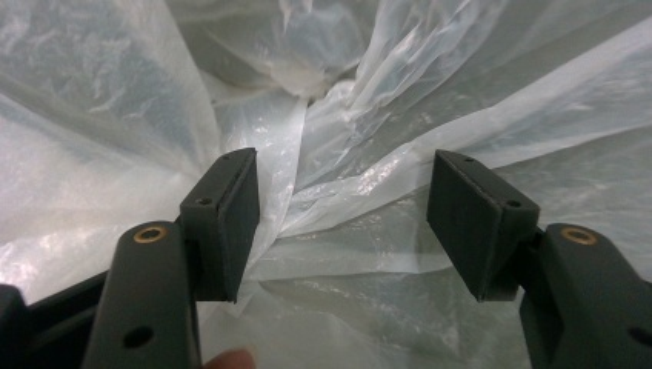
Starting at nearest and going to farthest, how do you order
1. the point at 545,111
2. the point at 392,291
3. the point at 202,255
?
the point at 202,255 → the point at 545,111 → the point at 392,291

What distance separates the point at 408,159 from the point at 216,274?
0.082 m

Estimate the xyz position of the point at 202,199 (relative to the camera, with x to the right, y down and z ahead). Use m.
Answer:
(-0.030, 0.003, 0.080)

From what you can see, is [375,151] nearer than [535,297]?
No

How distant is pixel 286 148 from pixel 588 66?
0.374 ft

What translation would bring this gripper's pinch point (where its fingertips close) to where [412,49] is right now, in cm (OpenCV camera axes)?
(2.7, -4.4, 1.3)

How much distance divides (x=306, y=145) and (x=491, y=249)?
3.38 inches

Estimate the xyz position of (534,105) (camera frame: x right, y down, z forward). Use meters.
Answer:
(0.074, -0.028, 0.118)

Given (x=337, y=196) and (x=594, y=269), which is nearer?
(x=594, y=269)

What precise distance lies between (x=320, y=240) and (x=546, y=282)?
98 millimetres

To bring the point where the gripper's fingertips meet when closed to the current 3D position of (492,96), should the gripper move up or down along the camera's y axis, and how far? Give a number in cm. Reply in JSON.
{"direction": "up", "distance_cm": 3.0}

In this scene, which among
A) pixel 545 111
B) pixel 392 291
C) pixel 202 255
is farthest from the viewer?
pixel 392 291

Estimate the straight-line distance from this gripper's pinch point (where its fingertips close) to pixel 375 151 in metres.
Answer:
0.038

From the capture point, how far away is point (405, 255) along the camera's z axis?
145mm

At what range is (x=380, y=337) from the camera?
0.495 feet

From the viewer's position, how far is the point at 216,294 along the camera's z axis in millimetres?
82

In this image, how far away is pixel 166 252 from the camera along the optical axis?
6.8 cm

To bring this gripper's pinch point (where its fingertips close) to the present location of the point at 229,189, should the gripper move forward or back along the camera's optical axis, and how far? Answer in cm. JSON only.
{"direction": "back", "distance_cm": 2.1}

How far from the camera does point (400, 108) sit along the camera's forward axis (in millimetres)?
131

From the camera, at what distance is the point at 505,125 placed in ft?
0.400

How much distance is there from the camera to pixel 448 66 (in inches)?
4.85

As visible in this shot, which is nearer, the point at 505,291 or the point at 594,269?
the point at 594,269

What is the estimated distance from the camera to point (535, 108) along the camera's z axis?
0.118m

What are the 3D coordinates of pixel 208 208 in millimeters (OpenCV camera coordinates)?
(-27, 5, 76)

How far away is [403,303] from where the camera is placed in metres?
0.148

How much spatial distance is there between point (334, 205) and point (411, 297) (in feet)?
0.177
